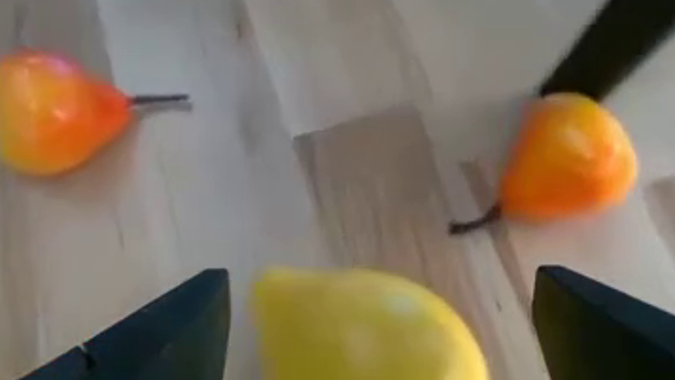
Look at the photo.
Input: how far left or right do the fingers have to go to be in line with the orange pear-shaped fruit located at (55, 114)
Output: left: 80 millimetres
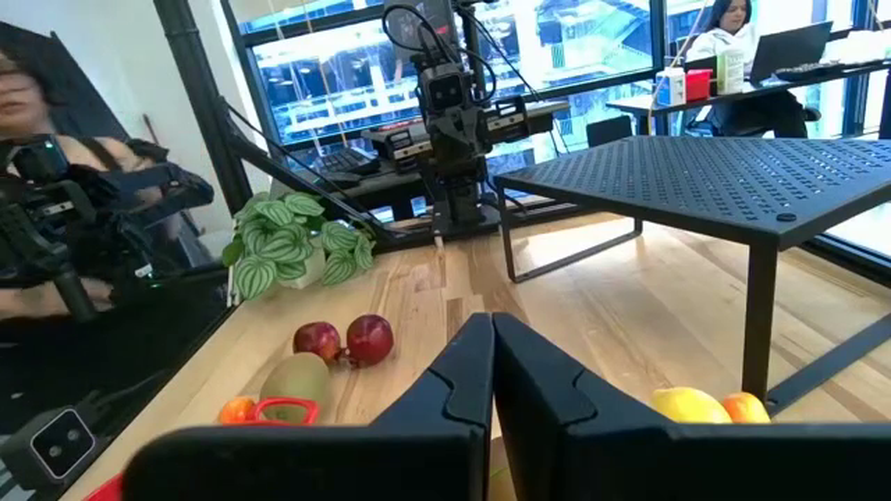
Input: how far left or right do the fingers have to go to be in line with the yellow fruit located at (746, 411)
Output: right: 167 millimetres
